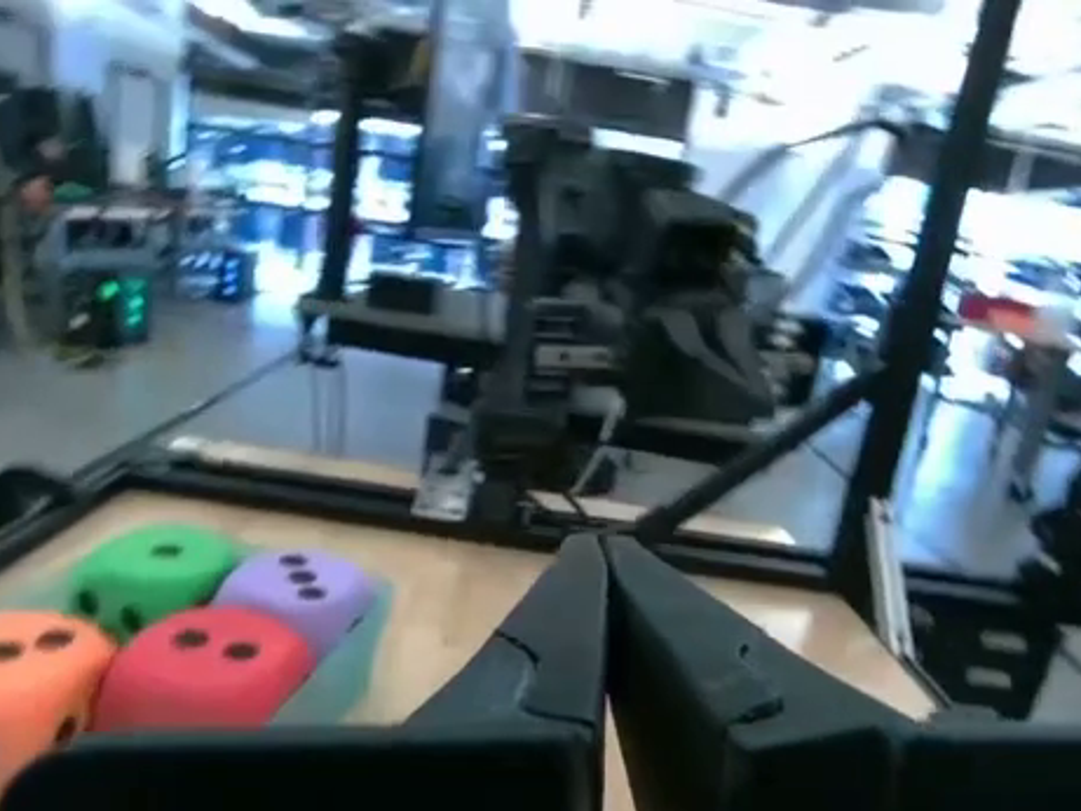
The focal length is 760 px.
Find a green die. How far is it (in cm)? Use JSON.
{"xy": [151, 575], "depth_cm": 43.1}
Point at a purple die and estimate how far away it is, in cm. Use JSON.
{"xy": [306, 587], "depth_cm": 44.5}
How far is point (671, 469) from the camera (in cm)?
114.2
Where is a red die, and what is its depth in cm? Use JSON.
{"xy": [207, 671], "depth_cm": 35.2}
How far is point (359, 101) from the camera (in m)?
1.19
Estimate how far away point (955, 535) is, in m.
3.42
